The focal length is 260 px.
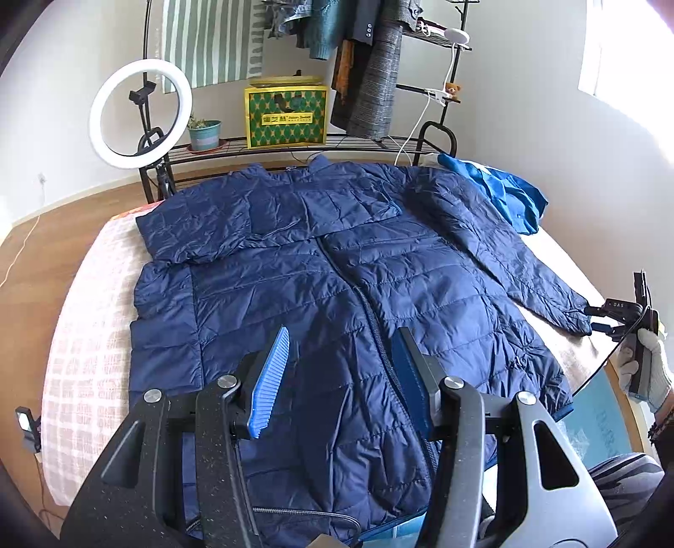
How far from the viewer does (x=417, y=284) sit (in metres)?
0.318

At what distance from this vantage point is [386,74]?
2.286 feet

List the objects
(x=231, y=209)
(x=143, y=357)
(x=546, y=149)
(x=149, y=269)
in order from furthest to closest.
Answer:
(x=546, y=149)
(x=231, y=209)
(x=149, y=269)
(x=143, y=357)

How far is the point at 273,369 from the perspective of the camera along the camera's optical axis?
3.43 inches

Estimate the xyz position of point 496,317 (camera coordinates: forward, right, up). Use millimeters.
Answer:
(307, 217, -64)

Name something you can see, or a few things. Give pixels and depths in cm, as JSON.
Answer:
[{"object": "navy quilted jacket", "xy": [320, 270], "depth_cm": 34.3}, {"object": "metal rack", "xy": [337, 145], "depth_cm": 107.2}]

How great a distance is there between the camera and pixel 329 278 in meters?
0.317

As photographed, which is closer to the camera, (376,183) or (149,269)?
(149,269)

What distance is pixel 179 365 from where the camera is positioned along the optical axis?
0.784 feet

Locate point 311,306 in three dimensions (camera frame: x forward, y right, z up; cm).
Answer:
(28.9, -3.0, -4.0)

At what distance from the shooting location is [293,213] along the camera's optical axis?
43.9 cm

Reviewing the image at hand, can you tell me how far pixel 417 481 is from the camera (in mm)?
148

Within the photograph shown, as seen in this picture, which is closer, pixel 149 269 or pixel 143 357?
pixel 143 357

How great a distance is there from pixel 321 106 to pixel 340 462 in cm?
107.2

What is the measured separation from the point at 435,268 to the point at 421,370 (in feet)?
0.928

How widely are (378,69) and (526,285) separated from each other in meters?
0.797

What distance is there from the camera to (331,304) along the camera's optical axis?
286mm

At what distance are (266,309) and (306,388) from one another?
10.5 cm
